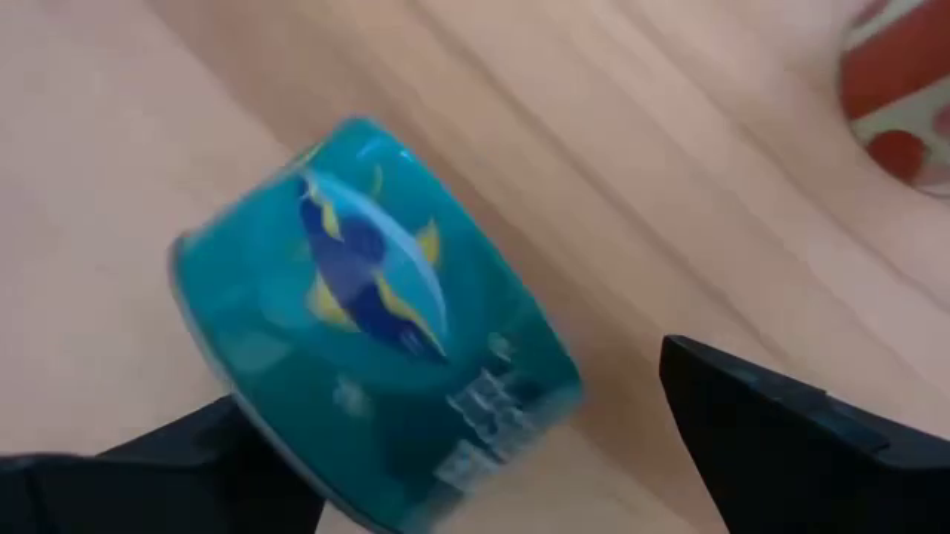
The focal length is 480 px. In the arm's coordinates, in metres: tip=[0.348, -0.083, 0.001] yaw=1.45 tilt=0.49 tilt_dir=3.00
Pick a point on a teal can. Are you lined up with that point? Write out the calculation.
Teal can: pixel (371, 327)
Spot straight below the gripper: (513, 350)
Offset right in the image: about -0.024 m
Offset up in the image: about 0.004 m
Image right, in the arm's axes = (cos(yaw), sin(yaw)) = (cos(1.45), sin(1.45)) = (0.121, 0.993)
Image up, in the arm's axes = (-sin(yaw), cos(yaw)) = (-0.993, 0.121)
Move = offset right * image right + offset up * image up = -0.024 * (0.121, 0.993) + 0.004 * (-0.993, 0.121) = (-0.007, -0.023) m
New position = tip + move = (0.348, -0.083) + (-0.007, -0.023) = (0.341, -0.106) m
Length of the move = sqrt((-0.007)^2 + (-0.023)^2) = 0.024 m
Lined up (within 0.02 m)? 0.024 >= 0.02, so no
